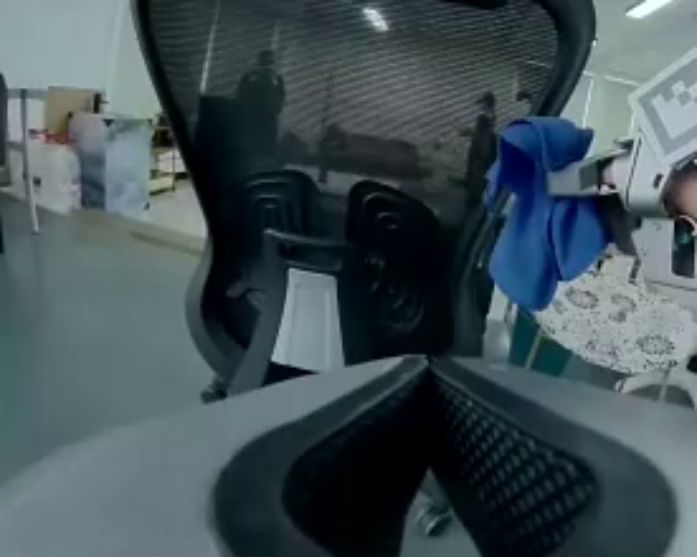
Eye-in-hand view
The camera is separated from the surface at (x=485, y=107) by 35.8 cm.
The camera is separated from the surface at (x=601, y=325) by 69.4 cm.
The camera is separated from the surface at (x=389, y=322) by 58.5 cm.
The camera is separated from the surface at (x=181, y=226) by 296.0 cm.
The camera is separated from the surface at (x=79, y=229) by 227.2 cm.
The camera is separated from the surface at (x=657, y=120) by 18.6 cm.
